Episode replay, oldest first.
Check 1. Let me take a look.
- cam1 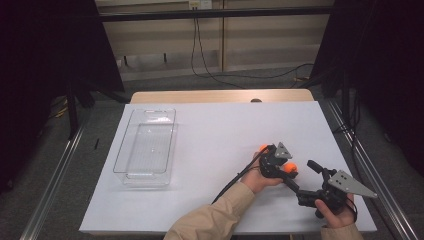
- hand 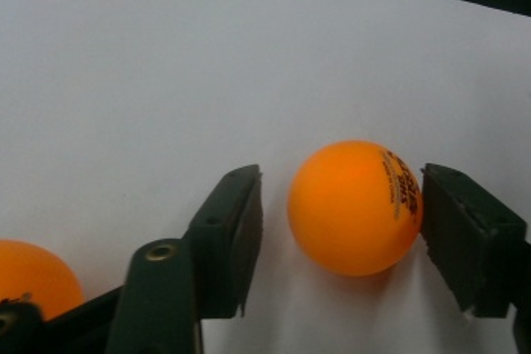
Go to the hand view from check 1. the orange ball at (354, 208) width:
3 centimeters.
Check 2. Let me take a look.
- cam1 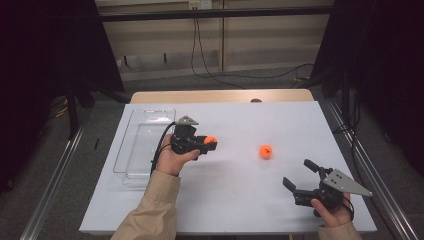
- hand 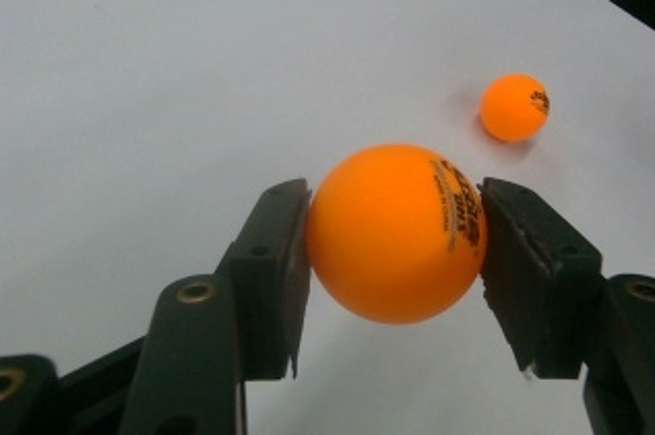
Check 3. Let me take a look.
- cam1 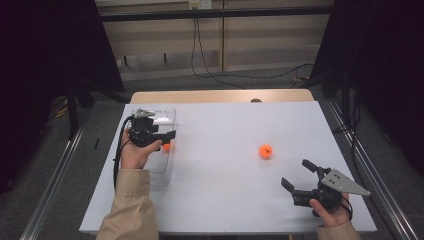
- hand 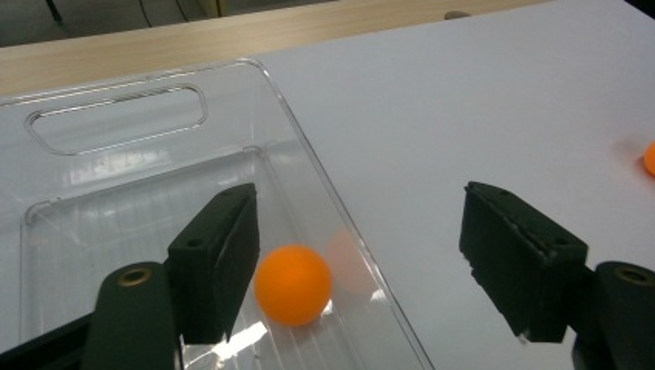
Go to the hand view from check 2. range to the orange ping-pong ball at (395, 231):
7 centimeters.
